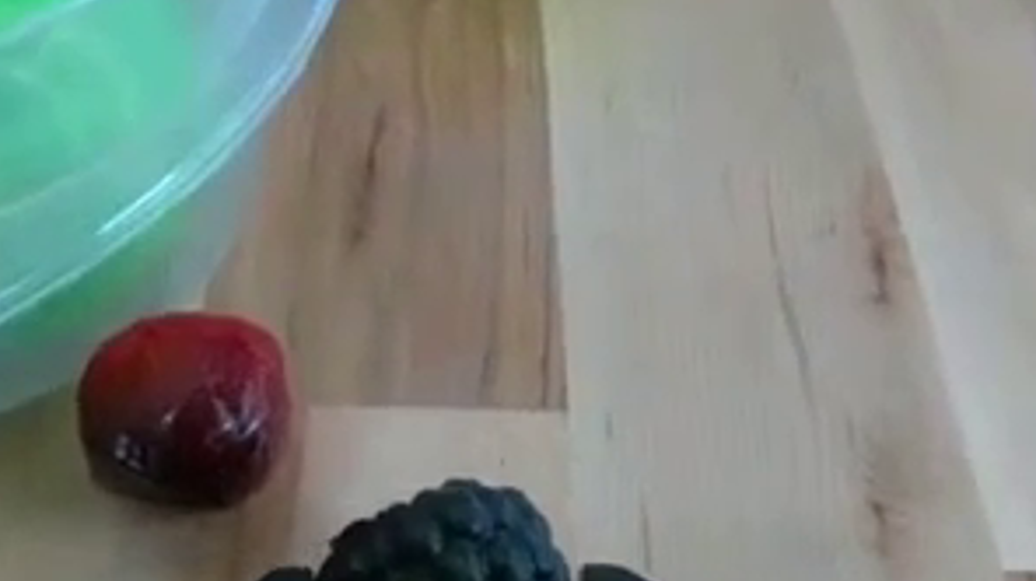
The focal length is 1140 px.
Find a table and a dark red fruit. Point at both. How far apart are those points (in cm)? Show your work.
Table: pixel (894, 246), depth ≈ 14.1 cm
Dark red fruit: pixel (183, 411), depth ≈ 11.4 cm
Gap in the image plane ≈ 8.7 cm
Depth gap = 14.1 − 11.4 = 2.7 cm
Straight-line distance = √(gap in the image plane² + depth gap²) = √(8.7² + 2.7²) = 9.1 cm
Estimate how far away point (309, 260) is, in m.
0.14
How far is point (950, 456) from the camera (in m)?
0.12
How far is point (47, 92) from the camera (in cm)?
9.2
